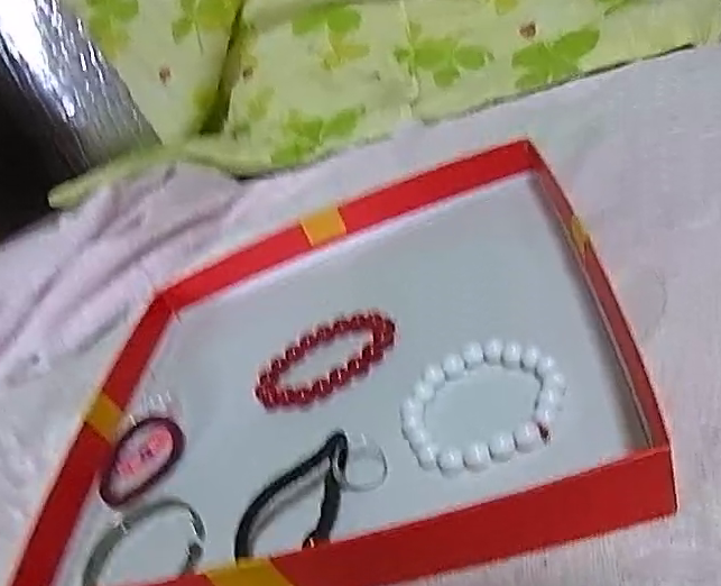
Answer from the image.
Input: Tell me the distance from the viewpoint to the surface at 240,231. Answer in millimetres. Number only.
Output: 630
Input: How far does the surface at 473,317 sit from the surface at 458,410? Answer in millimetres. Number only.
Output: 64
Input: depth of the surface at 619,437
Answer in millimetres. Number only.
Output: 220
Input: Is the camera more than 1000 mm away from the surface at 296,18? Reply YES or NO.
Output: NO.
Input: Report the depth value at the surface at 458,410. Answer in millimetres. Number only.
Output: 264
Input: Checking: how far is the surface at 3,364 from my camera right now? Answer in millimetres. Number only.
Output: 639
